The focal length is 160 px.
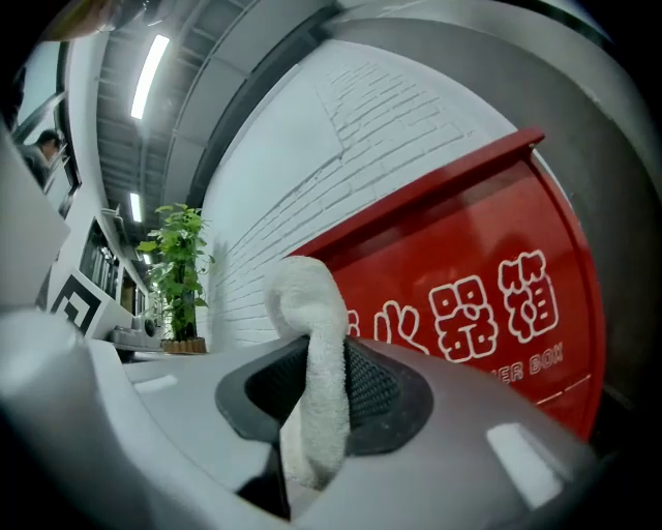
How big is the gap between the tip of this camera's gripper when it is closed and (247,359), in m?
0.055

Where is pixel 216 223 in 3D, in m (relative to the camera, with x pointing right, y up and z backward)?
(-1.237, 0.392, -1.466)

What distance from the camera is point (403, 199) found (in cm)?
13.2

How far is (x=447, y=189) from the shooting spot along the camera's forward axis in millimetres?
116

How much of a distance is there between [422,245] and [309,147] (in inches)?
28.56

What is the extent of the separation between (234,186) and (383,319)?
161.3 cm

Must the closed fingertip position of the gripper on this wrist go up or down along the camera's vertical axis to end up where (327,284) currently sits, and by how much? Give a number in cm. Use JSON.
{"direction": "up", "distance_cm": 3.6}

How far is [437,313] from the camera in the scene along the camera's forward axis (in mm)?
114

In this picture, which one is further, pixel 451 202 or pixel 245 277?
pixel 245 277

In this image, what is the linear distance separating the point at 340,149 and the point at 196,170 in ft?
10.195

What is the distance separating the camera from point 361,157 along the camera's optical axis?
457 millimetres

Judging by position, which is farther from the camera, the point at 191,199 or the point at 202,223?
the point at 191,199

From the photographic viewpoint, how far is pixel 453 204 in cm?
11.5

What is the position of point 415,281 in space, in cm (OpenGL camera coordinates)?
(7.7, -2.0, -13.0)

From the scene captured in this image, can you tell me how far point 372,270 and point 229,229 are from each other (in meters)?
1.332

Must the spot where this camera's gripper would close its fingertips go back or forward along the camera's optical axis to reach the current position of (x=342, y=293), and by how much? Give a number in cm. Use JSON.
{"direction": "forward", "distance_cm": 7.0}

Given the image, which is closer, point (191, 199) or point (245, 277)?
point (245, 277)

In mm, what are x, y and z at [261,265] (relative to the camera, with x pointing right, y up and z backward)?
(-344, -33, -742)

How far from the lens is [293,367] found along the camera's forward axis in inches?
2.98

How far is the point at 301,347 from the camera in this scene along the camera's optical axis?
0.281ft

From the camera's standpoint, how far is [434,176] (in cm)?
11.5

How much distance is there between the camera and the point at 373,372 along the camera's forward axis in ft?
0.220

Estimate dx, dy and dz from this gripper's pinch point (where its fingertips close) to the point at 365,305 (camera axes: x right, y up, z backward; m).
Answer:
(0.044, 0.004, -0.050)

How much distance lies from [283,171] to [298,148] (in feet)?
0.450

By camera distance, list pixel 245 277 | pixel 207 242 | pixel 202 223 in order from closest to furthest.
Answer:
pixel 245 277 < pixel 202 223 < pixel 207 242

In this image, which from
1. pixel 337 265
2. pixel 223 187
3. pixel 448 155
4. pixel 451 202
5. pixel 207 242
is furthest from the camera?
pixel 207 242

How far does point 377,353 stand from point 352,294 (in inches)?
3.65
